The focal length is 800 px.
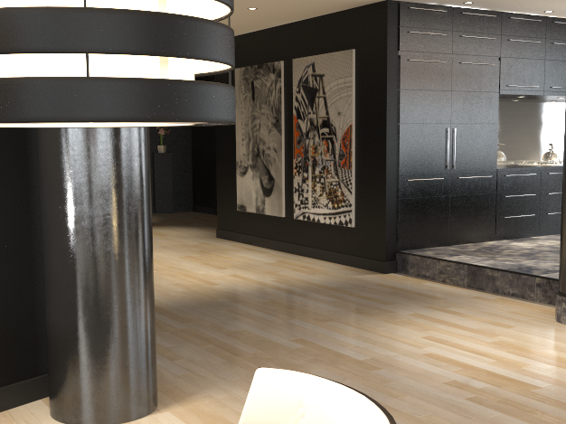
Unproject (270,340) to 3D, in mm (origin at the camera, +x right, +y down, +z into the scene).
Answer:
(-85, 894, 5517)

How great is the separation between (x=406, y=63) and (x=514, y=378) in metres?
4.29

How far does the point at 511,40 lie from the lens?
29.0ft

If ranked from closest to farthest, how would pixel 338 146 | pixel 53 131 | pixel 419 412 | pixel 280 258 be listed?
pixel 53 131, pixel 419 412, pixel 338 146, pixel 280 258

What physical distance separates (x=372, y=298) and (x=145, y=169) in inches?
136

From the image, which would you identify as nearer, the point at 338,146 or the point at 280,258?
the point at 338,146

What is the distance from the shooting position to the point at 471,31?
8558 mm

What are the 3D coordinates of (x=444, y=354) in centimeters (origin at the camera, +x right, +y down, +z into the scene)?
(104, 92, 511)

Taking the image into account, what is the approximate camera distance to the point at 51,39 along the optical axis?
114 cm

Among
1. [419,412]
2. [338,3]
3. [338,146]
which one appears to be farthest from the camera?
[338,146]

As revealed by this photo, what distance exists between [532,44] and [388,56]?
2062 mm

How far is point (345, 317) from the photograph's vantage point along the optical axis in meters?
6.20

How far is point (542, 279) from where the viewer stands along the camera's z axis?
263 inches

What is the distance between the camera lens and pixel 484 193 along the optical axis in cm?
884

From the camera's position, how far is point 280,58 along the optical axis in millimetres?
9670

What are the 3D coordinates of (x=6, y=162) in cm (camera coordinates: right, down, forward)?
(-141, -25, 408)

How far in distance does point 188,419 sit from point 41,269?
1.15m

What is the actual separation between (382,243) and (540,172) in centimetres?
236

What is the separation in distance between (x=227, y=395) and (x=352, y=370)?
86 cm

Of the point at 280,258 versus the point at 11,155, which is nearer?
the point at 11,155

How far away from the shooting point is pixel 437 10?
325 inches

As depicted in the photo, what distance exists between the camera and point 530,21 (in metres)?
9.02

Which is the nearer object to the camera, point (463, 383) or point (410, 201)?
point (463, 383)
